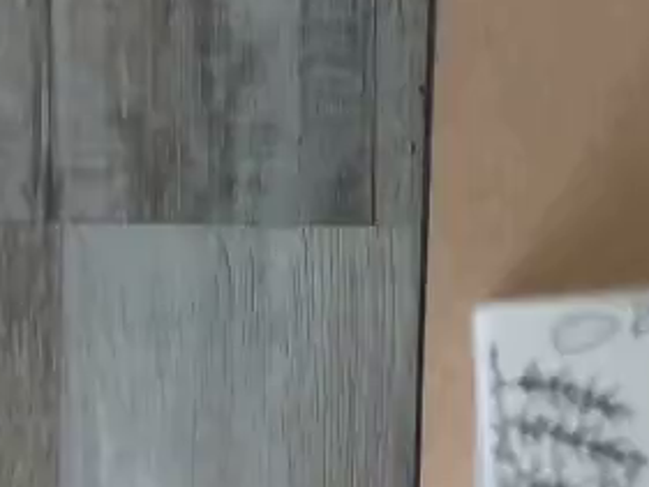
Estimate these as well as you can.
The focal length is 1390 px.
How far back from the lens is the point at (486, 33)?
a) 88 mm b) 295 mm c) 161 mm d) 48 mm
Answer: b
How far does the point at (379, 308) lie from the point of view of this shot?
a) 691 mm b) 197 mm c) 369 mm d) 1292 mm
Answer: c
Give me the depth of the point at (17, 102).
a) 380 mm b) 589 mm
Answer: a
